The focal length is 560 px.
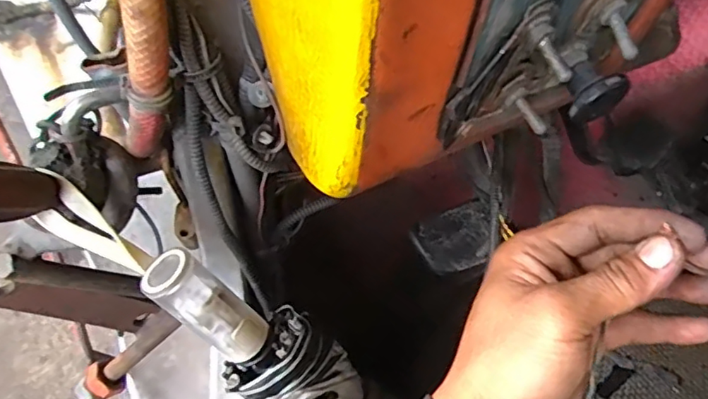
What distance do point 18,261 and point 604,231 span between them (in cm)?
32.1

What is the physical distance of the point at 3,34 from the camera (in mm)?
618

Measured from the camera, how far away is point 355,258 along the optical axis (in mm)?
740

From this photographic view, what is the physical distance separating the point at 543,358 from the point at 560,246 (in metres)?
0.06

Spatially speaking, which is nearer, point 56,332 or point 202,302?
point 202,302

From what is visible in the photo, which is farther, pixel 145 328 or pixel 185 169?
pixel 145 328

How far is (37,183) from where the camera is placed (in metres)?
0.28

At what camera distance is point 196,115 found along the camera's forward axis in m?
0.32

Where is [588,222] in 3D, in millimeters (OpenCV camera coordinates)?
(115, 11, 271)

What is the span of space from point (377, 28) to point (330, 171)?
0.10 metres

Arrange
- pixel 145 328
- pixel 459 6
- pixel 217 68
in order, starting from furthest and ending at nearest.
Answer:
1. pixel 145 328
2. pixel 217 68
3. pixel 459 6

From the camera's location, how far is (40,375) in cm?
126.2

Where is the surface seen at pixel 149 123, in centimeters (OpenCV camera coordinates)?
(-10.7, -4.0, 29.7)

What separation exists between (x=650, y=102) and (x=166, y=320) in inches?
30.51

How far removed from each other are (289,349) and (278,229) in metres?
0.09

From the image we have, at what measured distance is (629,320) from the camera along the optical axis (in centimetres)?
29.8

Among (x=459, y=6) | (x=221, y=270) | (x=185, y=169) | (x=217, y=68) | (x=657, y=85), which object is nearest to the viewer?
(x=459, y=6)

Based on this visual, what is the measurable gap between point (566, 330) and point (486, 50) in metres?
0.12

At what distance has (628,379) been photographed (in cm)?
61.2

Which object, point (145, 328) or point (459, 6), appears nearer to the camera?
point (459, 6)

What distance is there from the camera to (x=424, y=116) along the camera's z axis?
22.7 centimetres

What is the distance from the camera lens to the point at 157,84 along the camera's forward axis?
0.903 feet

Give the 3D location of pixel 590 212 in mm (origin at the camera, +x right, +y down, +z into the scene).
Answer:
(116, 7, 271)
